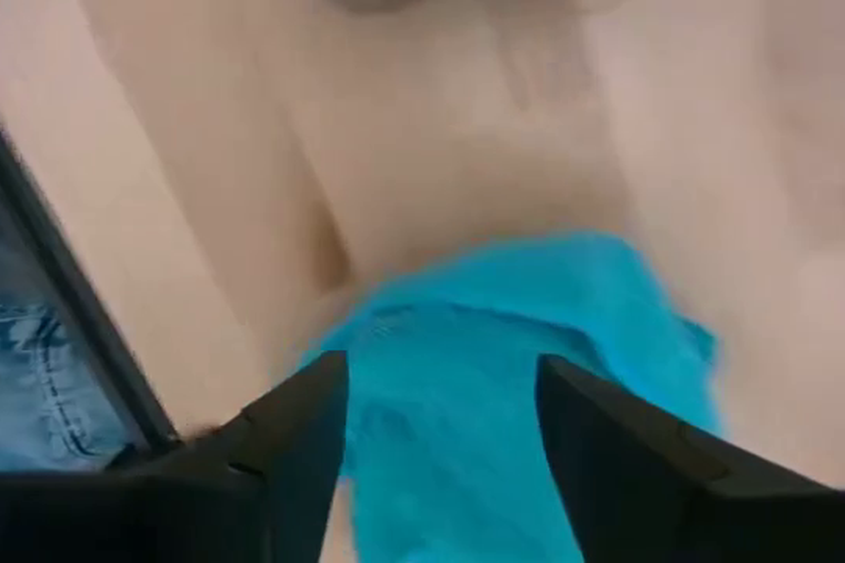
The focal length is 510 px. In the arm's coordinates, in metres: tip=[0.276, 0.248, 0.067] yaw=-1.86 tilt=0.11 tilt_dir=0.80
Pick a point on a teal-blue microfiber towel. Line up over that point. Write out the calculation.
Teal-blue microfiber towel: pixel (446, 337)
Going straight down, the gripper lands at: (449, 291)
Error right in the image ≈ -0.001 m
Error up in the image ≈ -0.016 m
Image right, in the arm's axes = (cos(yaw), sin(yaw)) = (cos(-1.86), sin(-1.86)) = (-0.285, -0.958)
Image up, in the arm's axes = (-sin(yaw), cos(yaw)) = (0.958, -0.285)
Move = error right × image right + error up × image up = -0.001 × (-0.285, -0.958) + (-0.016) × (0.958, -0.285) = (-0.015, 0.006) m
Target = tip + move = (0.276, 0.248) + (-0.015, 0.006) = (0.261, 0.254) m
Distance to move = √((-0.015)² + 0.006²) = 0.016 m
Lined up before the move (within 0.02 m)? 0.016 < 0.02, so yes
